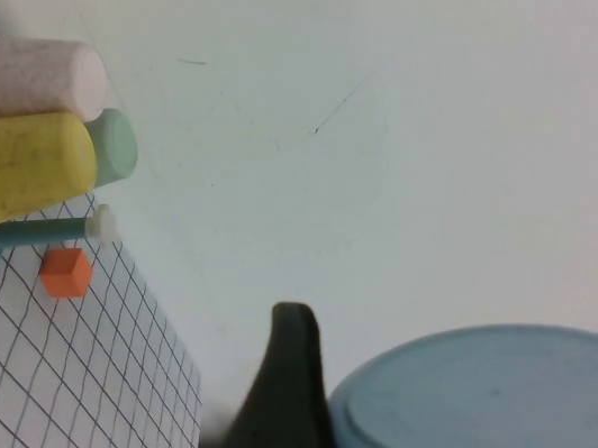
If an object at the centre and the yellow cup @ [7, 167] were listed from left to right, would the yellow cup be listed before or after the centre object? Answer: Before
If this photo were flipped horizontally, which side would the yellow cup be on, left or right? Answer: Right
If this photo were printed as a transparency, would the orange cube @ [66, 271] appear on the right or left when viewed face-down? Answer: Right
Suppose a robot must pull the orange cube @ [66, 271], not push it, so it lines up with the image centre. Which side of the orange cube @ [66, 271] should the gripper hold, right or left? Answer: Right
Pulled directly away from the camera, would the orange cube @ [66, 271] lead the way ahead of the yellow cup? Answer: Yes
Reading the picture as a north-up map, is the orange cube @ [66, 271] further north than the yellow cup? Answer: No
